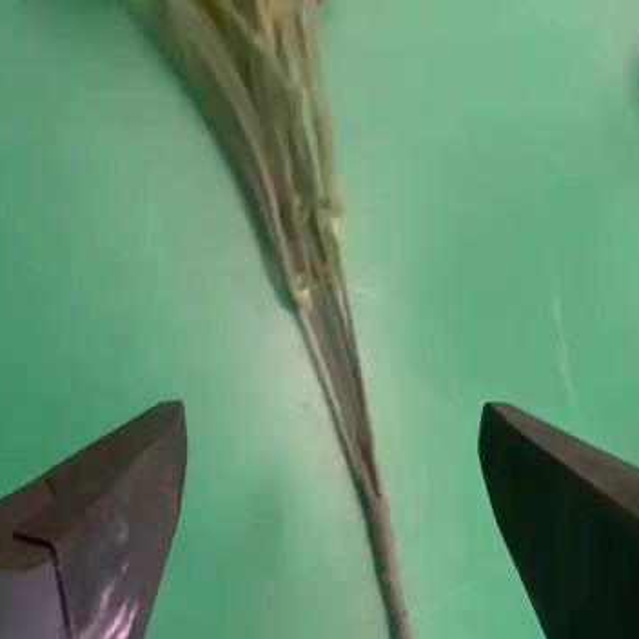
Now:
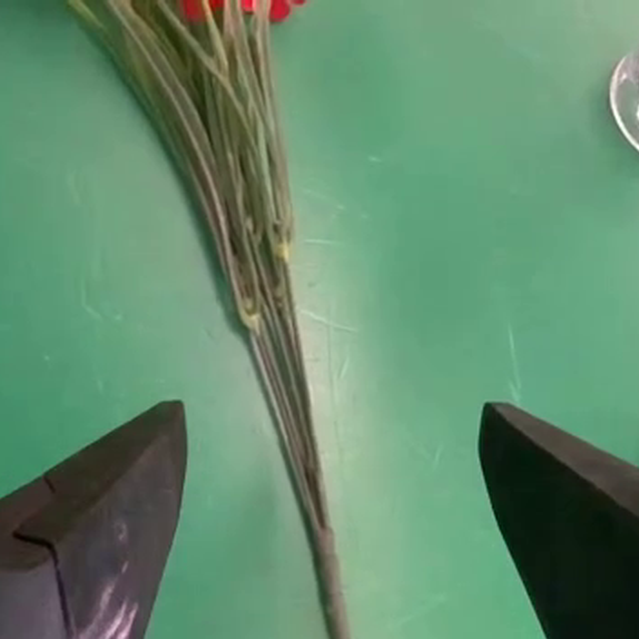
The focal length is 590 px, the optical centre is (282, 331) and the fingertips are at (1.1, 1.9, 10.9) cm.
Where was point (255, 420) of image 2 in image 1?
[306, 395]
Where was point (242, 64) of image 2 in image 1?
[288, 41]
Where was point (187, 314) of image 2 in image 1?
[238, 293]
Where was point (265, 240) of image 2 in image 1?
[313, 217]
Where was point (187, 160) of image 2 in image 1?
[238, 142]
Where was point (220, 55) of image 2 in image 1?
[267, 32]
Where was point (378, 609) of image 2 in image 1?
[436, 577]
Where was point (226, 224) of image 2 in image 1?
[275, 199]
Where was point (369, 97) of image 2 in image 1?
[411, 73]
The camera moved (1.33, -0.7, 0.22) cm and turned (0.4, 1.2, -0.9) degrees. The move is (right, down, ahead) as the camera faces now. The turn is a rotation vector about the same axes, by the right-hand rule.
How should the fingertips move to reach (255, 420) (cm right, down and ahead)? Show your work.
Match in image 1: (306, 395)
Lens distortion: small
With the camera's turn undone = (306, 395) rotated by (-0.4, -1.2, 0.9) degrees = (293, 399)
Disparity in x = 293 - 255 = 38 px
Pixels from centre = 293 - 282 = 11 px
Depth = (focal length * move right - pixels from centre * move ahead) / disparity = (590 * 1.33 - 11 * 0.22) / 38 = (784.7 - 2.42) / 38 = 782.28 / 38 = 20.6 cm
Right of the camera = (x - centre x) * depth / focal length = (255 - 282) * 20.6 / 590 = -0.9 cm
Down from the camera = (y - centre y) * depth / focal length = (420 - 331) * 20.6 / 590 = 3.1 cm
Offset = (right, down, depth) - fingertips = (-0.9, 3.1, 20.6) - (1.1, 1.9, 10.9) = (-2.0, 1.2, 9.7) cm
Is that point where the fingertips would close? no
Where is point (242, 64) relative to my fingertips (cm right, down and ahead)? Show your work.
Match in image 1: (288, 41)
Lens distortion: small
With the camera's turn undone = (288, 41) rotated by (-0.4, -1.2, 0.9) degrees = (280, 46)
Disparity in x = 280 - 242 = 38 px
Pixels from centre = 280 - 282 = -2 px
Depth = (focal length * move right - pixels from centre * move ahead) / disparity = (590 * 1.33 - (-2) * 0.22) / 38 = (784.7 - (-0.44)) / 38 = 785.14 / 38 = 20.7 cm
Right of the camera = (x - centre x) * depth / focal length = (242 - 282) * 20.7 / 590 = -1.4 cm
Down from the camera = (y - centre y) * depth / focal length = (64 - 331) * 20.7 / 590 = -9.4 cm
Offset = (right, down, depth) - fingertips = (-1.4, -9.4, 20.7) - (1.1, 1.9, 10.9) = (-2.5, -11.3, 9.8) cm
Is that point where the fingertips would close? no
